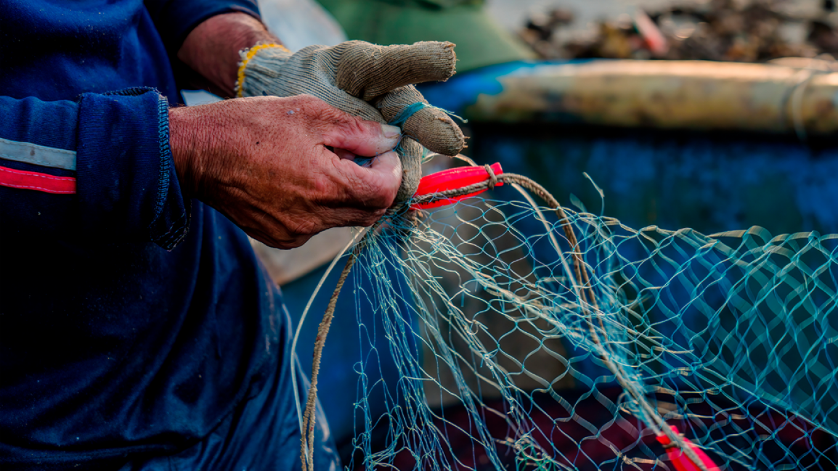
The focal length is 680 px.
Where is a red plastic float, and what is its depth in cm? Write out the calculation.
Location: (453, 184)
Edge pixels: (411, 206), (502, 168)
Size in pixels = √((502 − 411)² + (206 − 168)²) = 99 px
True size ≈ 7.2 cm
Distance = focal length × true size ÷ size in pixels = 680 × 7.2 ÷ 99 = 49.5 cm
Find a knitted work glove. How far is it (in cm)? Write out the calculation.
Location: (363, 90)
Edge pixels: (243, 51), (459, 128)
Size in pixels = √((459 − 243)² + (128 − 51)²) = 229 px
True size ≈ 14.9 cm
Distance = focal length × true size ÷ size in pixels = 680 × 14.9 ÷ 229 = 44.2 cm
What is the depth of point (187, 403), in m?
0.50
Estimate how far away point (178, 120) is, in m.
0.40
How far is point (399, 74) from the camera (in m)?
0.42
